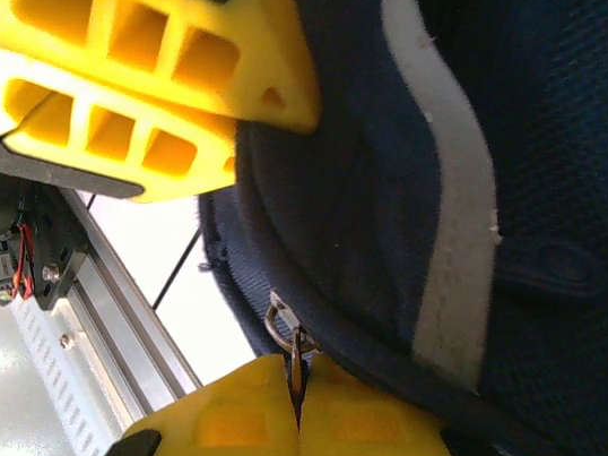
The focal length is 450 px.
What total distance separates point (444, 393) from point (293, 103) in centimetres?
5.8

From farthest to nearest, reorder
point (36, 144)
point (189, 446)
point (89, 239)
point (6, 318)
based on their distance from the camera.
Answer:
1. point (6, 318)
2. point (89, 239)
3. point (36, 144)
4. point (189, 446)

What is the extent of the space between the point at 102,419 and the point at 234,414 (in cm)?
27.5

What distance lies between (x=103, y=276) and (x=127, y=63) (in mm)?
257

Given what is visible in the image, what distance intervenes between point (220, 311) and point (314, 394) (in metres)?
0.170

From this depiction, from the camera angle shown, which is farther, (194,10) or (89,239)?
(89,239)

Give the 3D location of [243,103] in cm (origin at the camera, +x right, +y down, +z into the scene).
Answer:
(-1.2, -2.4, 8.5)

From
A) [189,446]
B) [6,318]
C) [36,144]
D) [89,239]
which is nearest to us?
[189,446]

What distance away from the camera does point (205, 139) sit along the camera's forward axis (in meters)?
0.089

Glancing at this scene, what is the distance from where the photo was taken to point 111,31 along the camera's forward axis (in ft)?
0.224

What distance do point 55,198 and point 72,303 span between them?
3.13 inches

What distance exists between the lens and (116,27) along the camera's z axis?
0.069 meters

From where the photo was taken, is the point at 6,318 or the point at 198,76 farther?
the point at 6,318

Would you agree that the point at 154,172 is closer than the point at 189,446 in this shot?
No

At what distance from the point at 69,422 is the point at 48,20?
0.330m

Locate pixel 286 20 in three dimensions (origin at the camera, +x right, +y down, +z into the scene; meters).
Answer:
(-0.003, -0.038, 0.081)

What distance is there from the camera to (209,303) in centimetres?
24.1

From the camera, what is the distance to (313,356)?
0.088 m

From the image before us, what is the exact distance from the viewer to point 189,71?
0.080 meters

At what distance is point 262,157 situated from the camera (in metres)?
0.089

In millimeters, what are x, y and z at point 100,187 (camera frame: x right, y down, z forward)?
(-44, -9, 94)

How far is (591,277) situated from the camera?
0.074 m

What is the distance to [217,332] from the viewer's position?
23.7cm
